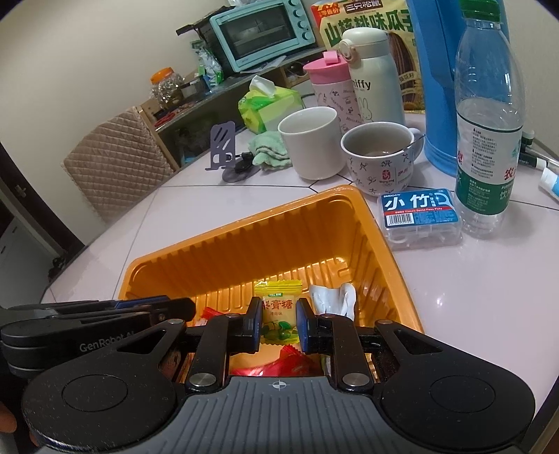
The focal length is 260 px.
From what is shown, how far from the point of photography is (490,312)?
0.170 meters

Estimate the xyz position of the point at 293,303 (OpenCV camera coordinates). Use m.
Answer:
(0.008, 0.035, 0.143)

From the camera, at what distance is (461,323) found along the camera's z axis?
0.178m

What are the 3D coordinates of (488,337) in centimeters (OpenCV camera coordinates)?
(17.7, 8.2, 15.8)

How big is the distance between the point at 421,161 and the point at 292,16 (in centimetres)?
107.6

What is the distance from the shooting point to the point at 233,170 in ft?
1.563

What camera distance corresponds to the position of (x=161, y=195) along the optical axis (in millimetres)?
538

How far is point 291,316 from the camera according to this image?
0.459 feet

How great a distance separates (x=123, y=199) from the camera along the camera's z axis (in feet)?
3.399

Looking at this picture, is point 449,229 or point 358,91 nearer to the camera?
point 449,229

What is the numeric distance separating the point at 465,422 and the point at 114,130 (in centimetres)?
124.2

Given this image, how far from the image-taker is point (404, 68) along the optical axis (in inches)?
13.74

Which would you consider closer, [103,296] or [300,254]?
[300,254]

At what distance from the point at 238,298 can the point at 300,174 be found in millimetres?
200

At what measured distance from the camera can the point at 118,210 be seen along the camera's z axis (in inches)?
41.20

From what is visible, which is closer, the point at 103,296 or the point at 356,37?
the point at 356,37

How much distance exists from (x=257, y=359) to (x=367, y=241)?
14.3 centimetres

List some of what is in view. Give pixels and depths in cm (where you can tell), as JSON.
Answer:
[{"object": "yellow-green candy", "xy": [278, 314], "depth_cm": 14.1}, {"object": "white wrapper", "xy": [332, 297], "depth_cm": 21.1}, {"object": "water bottle", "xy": [487, 115]}, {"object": "floss box", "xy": [419, 214], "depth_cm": 22.8}]
